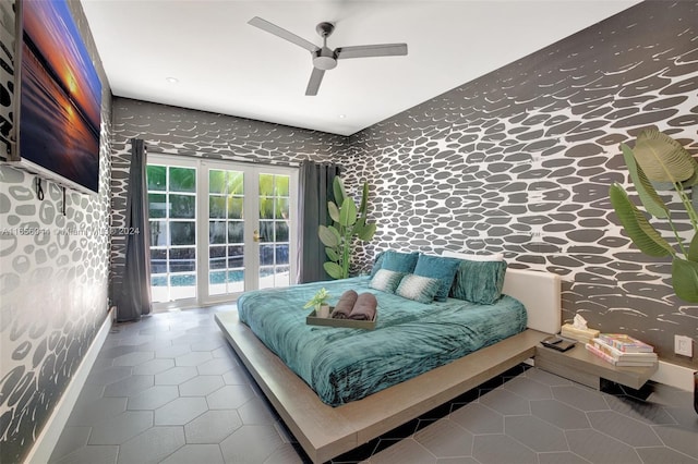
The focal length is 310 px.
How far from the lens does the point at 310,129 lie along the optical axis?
17.0 ft

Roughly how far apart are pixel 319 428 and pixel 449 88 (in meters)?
3.72

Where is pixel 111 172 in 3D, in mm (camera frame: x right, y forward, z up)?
(-2919, 3803, 731)

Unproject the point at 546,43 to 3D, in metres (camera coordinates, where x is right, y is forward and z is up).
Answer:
(1.79, 2.79, 1.71)

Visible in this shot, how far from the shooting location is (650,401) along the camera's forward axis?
6.85 feet

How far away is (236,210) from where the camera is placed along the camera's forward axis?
471cm

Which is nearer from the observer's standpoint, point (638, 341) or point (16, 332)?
point (16, 332)

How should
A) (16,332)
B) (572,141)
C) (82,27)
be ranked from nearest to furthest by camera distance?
(16,332) < (82,27) < (572,141)

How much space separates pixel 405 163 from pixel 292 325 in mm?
3015

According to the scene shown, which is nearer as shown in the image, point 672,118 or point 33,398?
point 33,398

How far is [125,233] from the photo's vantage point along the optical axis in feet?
12.6

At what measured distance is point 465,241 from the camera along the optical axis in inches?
144

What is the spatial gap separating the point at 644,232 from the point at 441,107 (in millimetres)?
2589

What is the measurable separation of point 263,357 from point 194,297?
8.66 feet

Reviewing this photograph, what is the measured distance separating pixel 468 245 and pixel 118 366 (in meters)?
3.63

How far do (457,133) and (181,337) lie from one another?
386 centimetres

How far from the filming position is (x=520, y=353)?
2.42 meters

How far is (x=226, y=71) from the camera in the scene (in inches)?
126

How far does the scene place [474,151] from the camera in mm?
3537

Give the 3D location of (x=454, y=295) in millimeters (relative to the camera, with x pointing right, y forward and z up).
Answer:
(1060, 3113, -643)

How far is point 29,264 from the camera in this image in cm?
146

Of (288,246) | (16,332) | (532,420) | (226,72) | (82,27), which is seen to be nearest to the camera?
(16,332)

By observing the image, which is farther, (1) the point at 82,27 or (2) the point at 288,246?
(2) the point at 288,246
